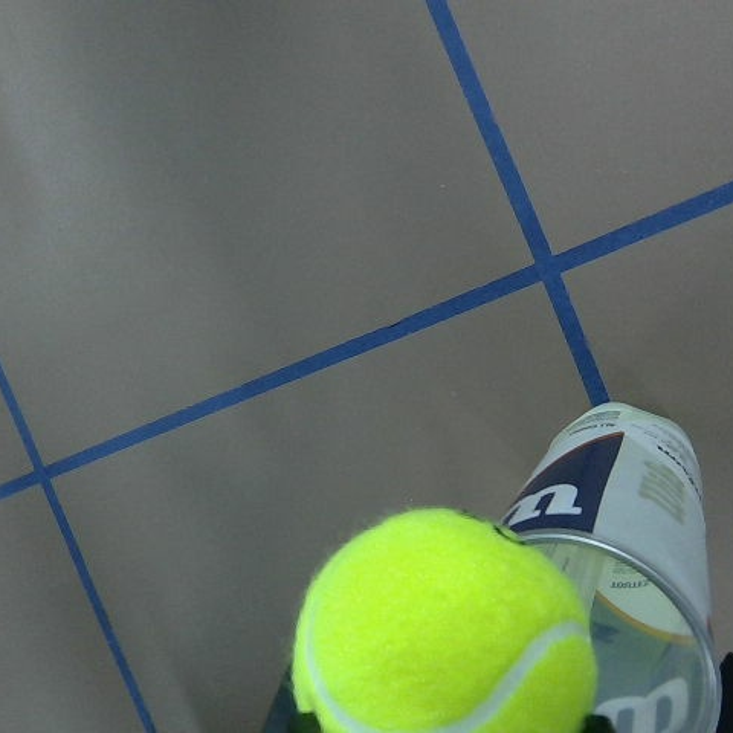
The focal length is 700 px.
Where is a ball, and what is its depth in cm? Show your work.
Location: (440, 625)
Edges: (298, 620), (587, 620)
Size in the image = 587 - 298 = 289 px
Real size ≈ 6.1 cm
Depth = focal length · real size / size in the image = 700 · 6.1 / 289 = 14.8 cm
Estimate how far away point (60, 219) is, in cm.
47.9
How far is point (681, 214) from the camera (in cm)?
35.1
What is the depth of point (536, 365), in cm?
38.8
